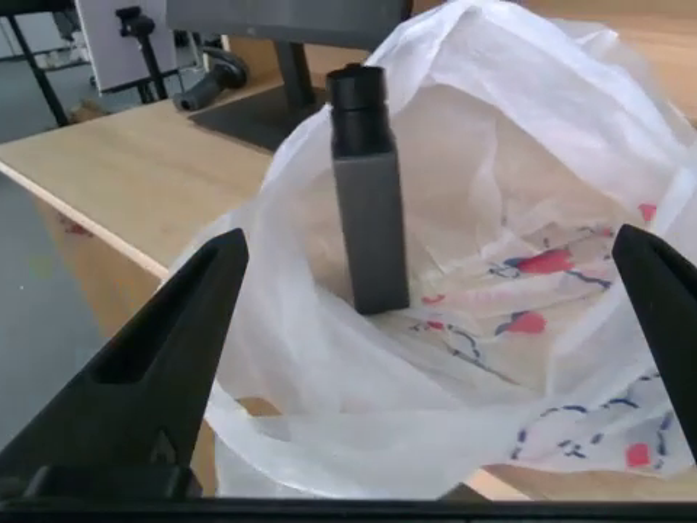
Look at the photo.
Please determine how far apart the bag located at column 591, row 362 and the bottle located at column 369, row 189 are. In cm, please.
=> ~13.9cm
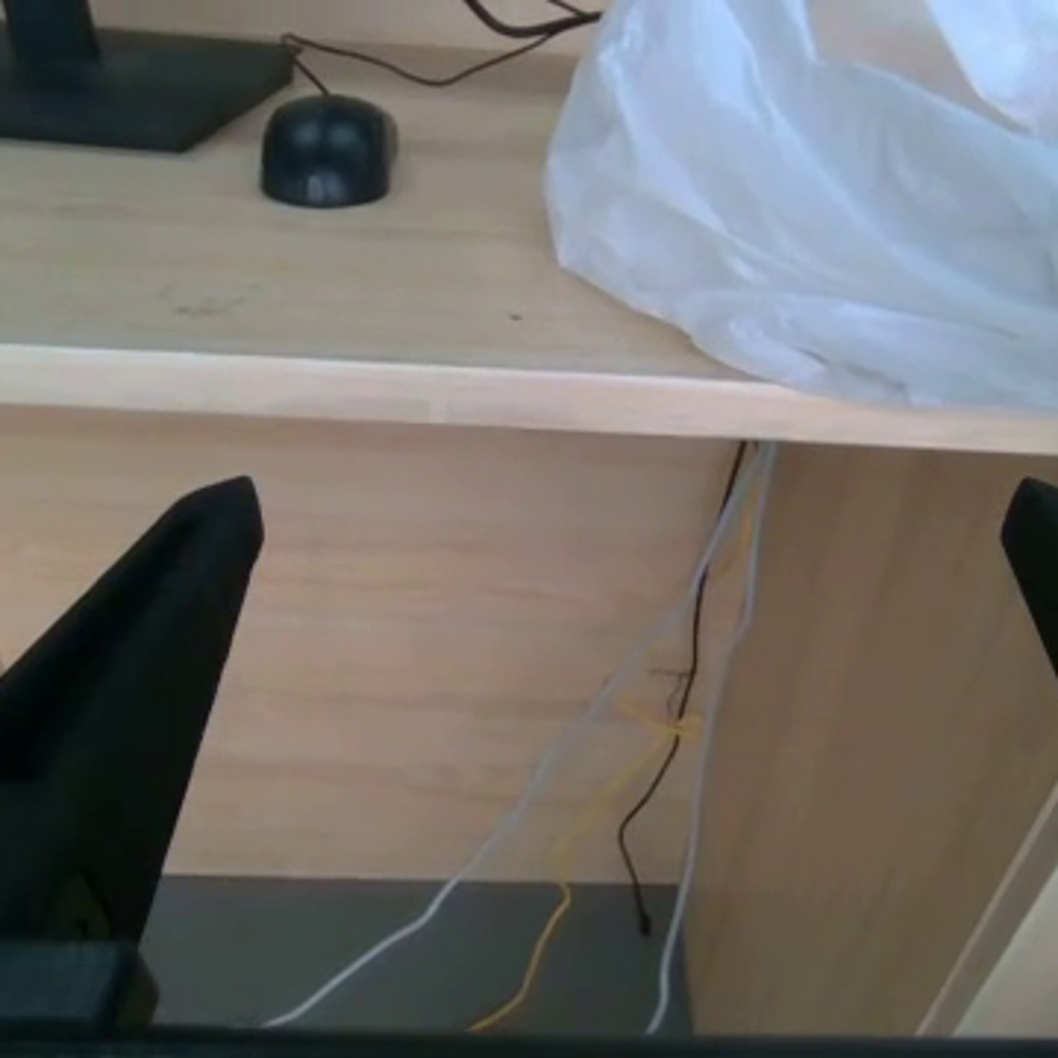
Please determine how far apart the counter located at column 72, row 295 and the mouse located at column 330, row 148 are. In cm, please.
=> ~12.5cm
